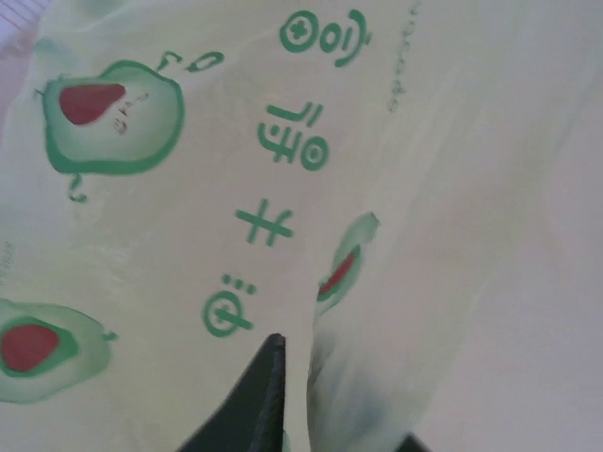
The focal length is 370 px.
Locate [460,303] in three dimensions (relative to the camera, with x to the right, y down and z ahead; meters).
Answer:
(0.097, 0.048, 0.219)

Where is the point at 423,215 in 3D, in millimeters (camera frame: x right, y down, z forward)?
(81, -5, 237)

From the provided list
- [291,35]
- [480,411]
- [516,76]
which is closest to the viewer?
[480,411]

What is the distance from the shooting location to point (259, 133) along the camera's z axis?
0.863 feet

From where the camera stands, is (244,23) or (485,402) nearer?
(485,402)

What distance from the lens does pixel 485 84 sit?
236 mm

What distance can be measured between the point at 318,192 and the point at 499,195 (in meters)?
0.11

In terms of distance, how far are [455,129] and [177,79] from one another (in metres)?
0.20

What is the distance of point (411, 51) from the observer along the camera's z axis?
25.1 cm

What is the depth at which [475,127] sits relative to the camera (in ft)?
0.78

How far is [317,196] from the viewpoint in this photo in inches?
9.91

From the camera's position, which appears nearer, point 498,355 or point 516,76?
point 498,355

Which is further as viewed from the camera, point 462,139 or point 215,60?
point 215,60

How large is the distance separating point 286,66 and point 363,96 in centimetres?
6.1

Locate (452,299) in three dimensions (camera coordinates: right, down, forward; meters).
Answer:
(0.094, 0.046, 0.221)

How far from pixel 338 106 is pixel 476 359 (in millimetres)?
182

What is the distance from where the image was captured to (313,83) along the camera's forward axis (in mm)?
262

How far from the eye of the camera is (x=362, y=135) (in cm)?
25.3

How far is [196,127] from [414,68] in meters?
0.16

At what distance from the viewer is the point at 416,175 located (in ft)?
0.80

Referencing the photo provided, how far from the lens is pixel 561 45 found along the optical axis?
224 millimetres

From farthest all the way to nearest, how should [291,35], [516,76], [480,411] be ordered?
1. [291,35]
2. [516,76]
3. [480,411]

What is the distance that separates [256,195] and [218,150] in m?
0.04
